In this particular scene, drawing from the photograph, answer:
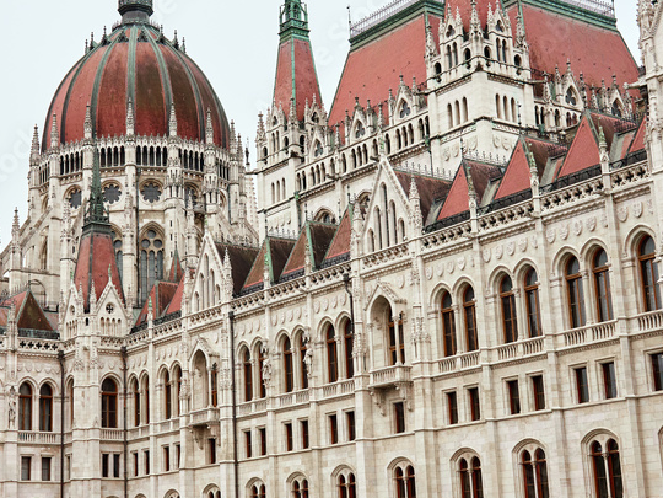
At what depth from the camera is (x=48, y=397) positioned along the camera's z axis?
69489 millimetres

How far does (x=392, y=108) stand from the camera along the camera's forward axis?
247ft

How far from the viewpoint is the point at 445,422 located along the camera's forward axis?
1965 inches

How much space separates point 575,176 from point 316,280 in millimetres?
15195

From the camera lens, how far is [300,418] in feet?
187

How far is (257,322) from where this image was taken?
60.4 metres

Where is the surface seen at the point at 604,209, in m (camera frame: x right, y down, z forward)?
(9.48, -1.37, 44.41)

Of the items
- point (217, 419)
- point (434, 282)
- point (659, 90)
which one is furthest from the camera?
point (217, 419)

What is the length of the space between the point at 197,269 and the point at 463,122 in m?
16.8

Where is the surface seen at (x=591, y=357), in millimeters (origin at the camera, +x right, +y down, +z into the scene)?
(8987, 3752, 44291)

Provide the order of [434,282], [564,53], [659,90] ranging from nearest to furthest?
1. [659,90]
2. [434,282]
3. [564,53]

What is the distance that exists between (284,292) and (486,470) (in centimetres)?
1540

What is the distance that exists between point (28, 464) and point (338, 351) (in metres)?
22.2

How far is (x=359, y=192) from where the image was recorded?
243 feet

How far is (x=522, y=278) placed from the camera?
47.3m

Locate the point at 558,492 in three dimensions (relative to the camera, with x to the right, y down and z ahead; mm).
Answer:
(7883, 8490, 44467)

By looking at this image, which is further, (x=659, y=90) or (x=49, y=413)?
(x=49, y=413)

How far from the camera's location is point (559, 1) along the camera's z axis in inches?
3135

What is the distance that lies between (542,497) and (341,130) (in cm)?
3817

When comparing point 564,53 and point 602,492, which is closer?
point 602,492

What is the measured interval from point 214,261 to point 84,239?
614 inches

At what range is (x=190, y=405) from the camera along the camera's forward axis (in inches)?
2511

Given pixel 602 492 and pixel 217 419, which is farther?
pixel 217 419
